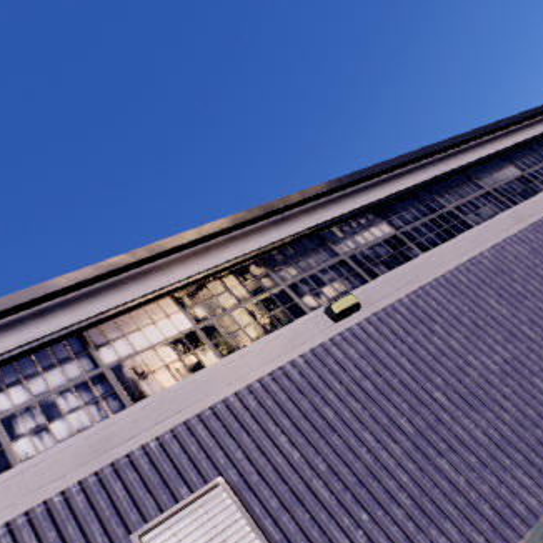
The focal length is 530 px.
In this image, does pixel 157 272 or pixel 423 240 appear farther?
pixel 423 240

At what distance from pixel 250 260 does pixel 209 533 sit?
4143mm

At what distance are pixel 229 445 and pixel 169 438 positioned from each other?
658 millimetres

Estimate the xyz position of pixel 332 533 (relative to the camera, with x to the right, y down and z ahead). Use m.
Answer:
(0.64, 2.70, 5.35)

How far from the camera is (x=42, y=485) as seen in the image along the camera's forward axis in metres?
5.70

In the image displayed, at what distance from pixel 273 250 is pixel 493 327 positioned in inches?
142

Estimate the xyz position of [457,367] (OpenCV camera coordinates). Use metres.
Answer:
(2.54, 1.31, 6.91)

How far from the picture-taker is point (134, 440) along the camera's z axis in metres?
6.06

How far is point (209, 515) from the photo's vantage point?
17.9 feet

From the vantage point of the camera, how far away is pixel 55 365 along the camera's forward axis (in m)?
6.91

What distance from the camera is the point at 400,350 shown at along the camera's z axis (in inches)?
279

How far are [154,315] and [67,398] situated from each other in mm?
1512

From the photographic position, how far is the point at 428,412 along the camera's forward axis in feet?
21.0

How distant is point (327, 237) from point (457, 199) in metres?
2.98

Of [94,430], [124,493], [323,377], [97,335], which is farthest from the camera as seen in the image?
[97,335]

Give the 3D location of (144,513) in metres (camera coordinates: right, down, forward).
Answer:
(-1.23, 2.42, 5.50)

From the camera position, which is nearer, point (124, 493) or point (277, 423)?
point (124, 493)

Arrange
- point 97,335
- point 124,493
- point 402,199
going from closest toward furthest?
point 124,493, point 97,335, point 402,199

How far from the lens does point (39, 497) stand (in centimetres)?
561

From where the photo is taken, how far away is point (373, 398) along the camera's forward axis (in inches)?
257

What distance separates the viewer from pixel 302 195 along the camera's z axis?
9.23 metres

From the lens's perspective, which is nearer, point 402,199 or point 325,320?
point 325,320

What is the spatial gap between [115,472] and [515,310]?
5.86m
